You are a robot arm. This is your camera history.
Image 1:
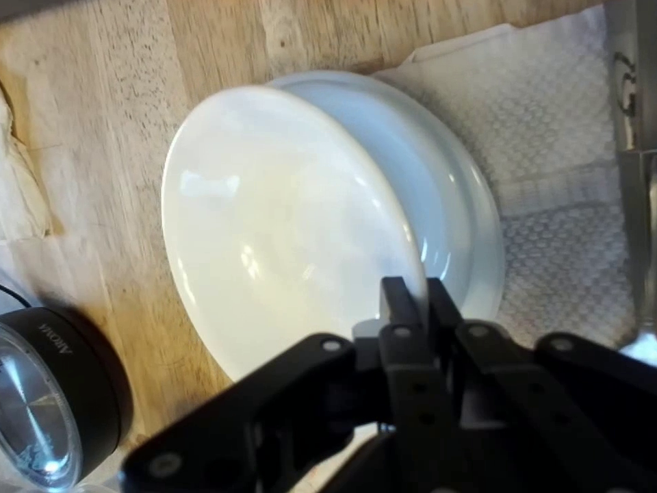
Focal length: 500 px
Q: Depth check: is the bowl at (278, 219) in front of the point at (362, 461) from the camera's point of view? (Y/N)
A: N
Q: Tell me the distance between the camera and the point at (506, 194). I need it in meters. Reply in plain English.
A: Estimated at 0.221 m.
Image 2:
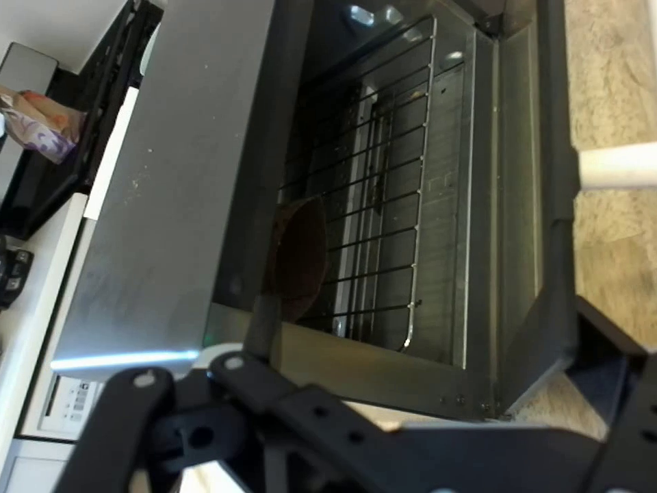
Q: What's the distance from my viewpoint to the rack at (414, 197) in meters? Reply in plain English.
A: The rack at (414, 197) sits about 0.395 m away.
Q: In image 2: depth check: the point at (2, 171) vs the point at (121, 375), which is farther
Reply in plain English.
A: The point at (2, 171) lies farther out.
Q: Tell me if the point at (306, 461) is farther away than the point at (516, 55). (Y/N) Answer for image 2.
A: N
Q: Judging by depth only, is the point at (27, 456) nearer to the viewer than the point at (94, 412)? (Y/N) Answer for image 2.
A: N
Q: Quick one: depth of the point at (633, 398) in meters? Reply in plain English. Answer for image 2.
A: Roughly 0.094 m.
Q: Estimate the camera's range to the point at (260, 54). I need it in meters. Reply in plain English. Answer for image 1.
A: 0.270 m.
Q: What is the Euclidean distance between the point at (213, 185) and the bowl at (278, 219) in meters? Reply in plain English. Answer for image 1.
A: About 0.031 m, straight-line.
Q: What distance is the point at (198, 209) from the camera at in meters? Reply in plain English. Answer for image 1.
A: Estimated at 0.221 m.
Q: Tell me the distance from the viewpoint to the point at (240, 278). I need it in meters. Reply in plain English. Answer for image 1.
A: Roughly 0.231 m.
